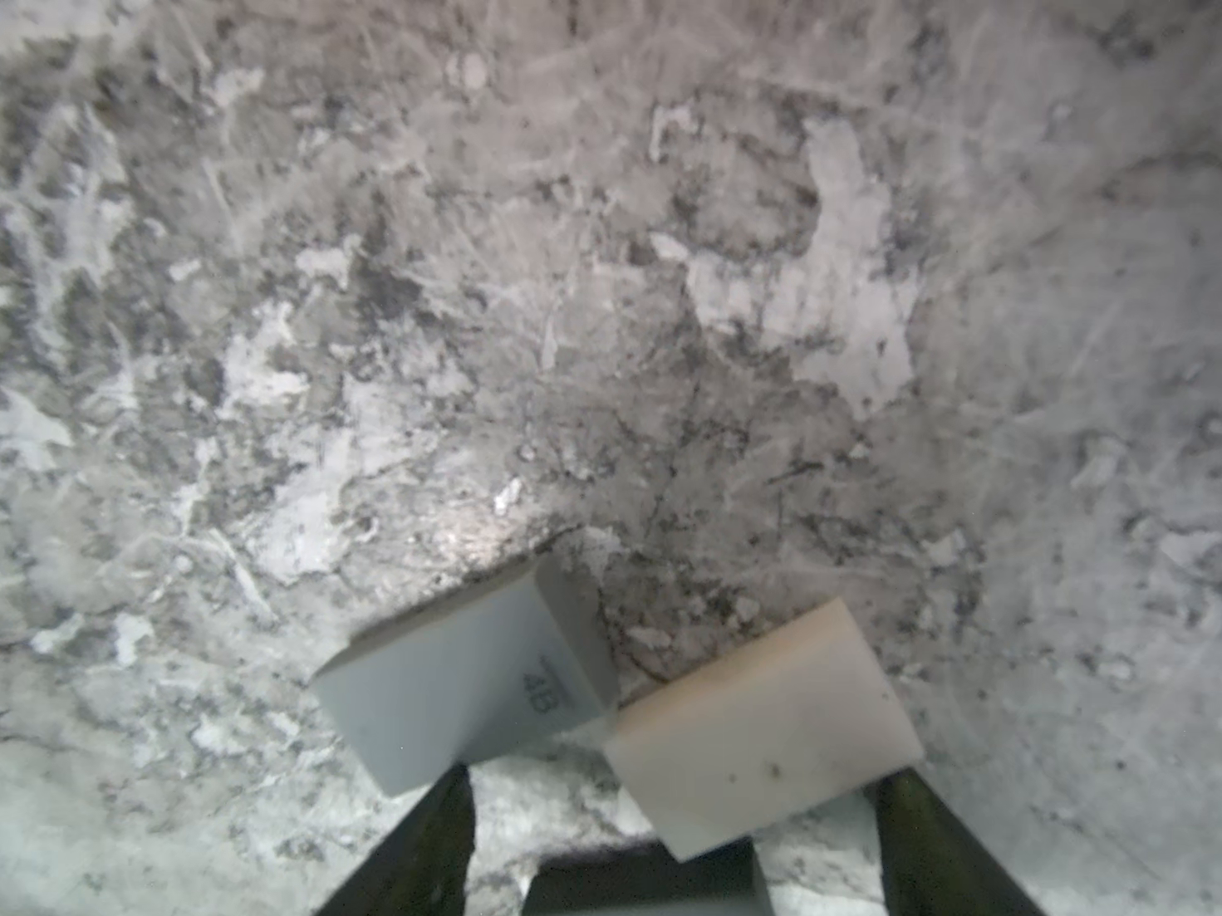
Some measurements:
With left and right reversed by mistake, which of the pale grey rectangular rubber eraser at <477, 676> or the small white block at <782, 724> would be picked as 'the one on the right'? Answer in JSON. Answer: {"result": "the pale grey rectangular rubber eraser"}
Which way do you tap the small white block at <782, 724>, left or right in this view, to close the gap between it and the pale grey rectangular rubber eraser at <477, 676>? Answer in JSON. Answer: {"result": "left"}
